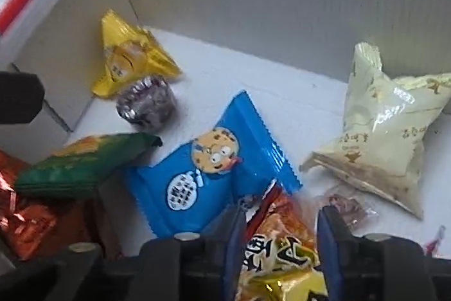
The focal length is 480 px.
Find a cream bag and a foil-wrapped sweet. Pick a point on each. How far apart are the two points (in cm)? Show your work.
Cream bag: pixel (387, 127), depth ≈ 22.9 cm
Foil-wrapped sweet: pixel (147, 105), depth ≈ 28.1 cm
Difference across the image ≈ 13.3 cm
Depth difference = 28.1 − 22.9 = 5.2 cm
Straight-line distance = √(difference across the image² + depth difference²) = √(13.3² + 5.2²) = 14.3 cm
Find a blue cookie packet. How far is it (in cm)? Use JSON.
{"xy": [210, 172], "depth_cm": 24.4}
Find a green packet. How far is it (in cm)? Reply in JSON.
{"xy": [81, 166], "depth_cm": 22.4}
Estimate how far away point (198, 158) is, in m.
0.250
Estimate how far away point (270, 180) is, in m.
0.247
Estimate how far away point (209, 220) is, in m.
0.242
